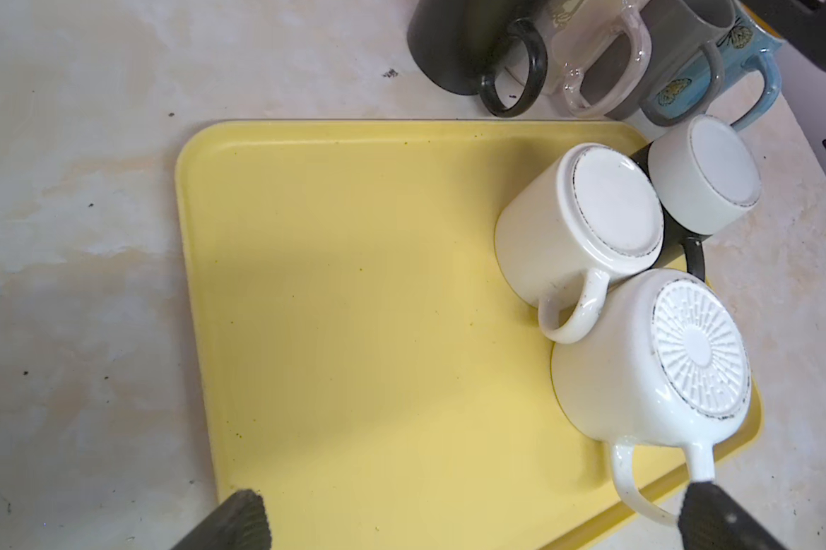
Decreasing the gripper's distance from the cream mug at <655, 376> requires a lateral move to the right.
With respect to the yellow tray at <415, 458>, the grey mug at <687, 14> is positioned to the right in the frame.
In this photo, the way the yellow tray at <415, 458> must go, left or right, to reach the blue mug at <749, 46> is right.
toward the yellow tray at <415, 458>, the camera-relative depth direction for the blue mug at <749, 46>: closer
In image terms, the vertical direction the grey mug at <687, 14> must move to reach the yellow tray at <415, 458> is down.
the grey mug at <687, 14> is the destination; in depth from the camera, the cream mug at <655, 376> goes farther
